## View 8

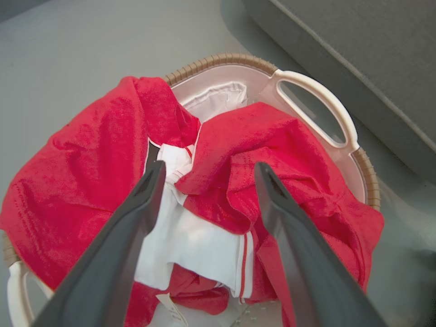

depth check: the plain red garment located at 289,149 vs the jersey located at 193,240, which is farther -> plain red garment
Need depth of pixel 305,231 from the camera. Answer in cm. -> 7.2
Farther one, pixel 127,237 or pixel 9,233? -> pixel 9,233
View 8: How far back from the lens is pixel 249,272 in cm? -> 18.7
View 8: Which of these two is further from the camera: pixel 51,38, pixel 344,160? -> pixel 51,38
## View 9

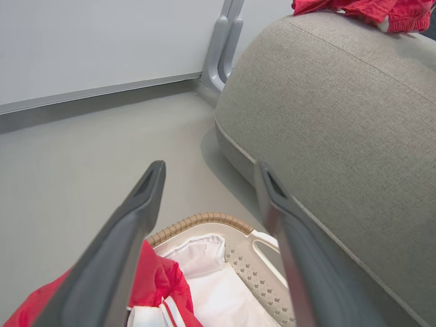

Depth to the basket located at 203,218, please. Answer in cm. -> 25.6
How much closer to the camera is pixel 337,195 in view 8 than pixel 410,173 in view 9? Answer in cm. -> 5.4
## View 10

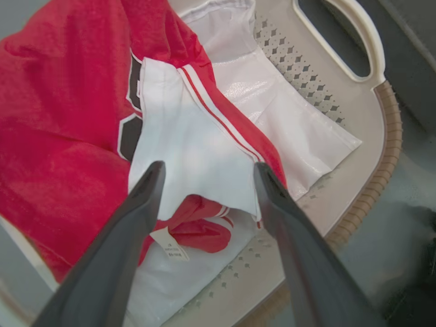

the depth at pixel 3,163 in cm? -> 12.6
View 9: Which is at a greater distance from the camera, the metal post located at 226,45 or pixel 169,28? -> metal post located at 226,45
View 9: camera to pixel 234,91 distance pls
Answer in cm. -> 39.1
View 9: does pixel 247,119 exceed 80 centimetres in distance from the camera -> no
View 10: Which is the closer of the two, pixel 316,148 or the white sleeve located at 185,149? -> white sleeve located at 185,149
